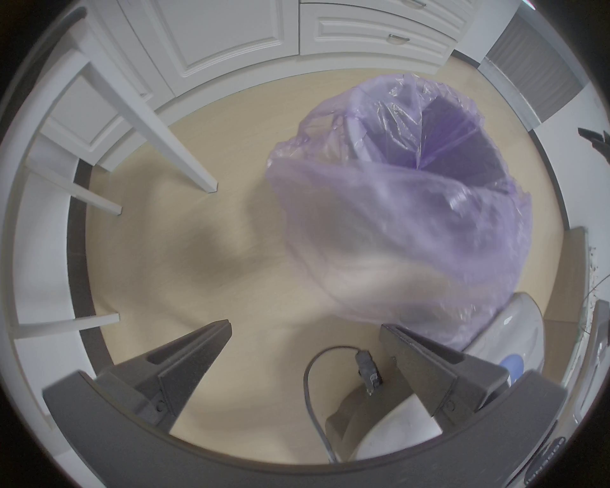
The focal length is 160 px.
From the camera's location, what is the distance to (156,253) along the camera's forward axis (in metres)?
0.327

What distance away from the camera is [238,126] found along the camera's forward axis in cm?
38.2

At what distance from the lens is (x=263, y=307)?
317mm

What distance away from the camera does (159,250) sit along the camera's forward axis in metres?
0.329

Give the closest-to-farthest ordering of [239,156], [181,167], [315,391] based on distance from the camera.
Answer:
[181,167] → [315,391] → [239,156]

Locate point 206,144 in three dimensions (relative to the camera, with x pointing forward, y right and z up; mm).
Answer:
(373, -275, 279)

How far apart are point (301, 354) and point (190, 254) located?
328 mm

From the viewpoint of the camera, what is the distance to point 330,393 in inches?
11.40

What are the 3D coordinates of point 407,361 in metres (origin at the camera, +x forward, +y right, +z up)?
(0.061, 0.049, -0.056)

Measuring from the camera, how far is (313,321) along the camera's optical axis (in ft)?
1.034

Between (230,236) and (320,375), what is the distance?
357mm

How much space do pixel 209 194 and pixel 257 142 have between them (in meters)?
0.181

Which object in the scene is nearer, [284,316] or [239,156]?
[284,316]

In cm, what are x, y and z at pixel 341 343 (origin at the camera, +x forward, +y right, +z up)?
(30.9, 7.5, -20.7)

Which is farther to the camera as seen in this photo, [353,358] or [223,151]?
[223,151]

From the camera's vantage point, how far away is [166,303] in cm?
31.0

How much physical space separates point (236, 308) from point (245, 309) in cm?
2.1

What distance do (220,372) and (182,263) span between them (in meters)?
0.269

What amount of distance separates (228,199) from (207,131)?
255 mm

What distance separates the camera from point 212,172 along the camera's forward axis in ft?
1.180

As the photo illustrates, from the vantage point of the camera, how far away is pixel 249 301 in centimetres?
31.8

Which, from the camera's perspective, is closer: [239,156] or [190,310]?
[190,310]

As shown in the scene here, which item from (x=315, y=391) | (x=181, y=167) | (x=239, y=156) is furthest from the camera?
(x=239, y=156)
